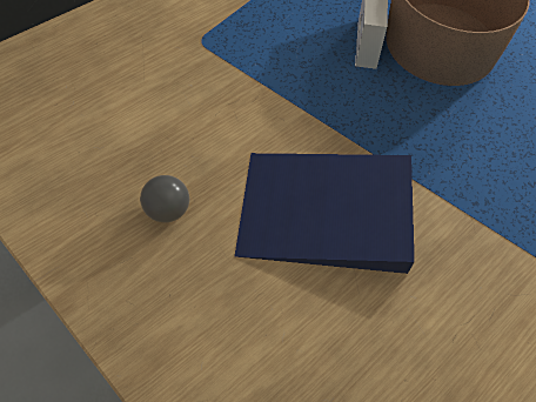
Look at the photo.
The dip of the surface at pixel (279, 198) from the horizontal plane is 9°.
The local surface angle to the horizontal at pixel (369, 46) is 90°.
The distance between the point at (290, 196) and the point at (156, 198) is 11.5 cm.
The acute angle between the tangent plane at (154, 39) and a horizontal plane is 0°.
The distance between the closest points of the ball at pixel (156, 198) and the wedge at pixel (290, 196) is 4.5 cm.
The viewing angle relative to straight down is 32°.
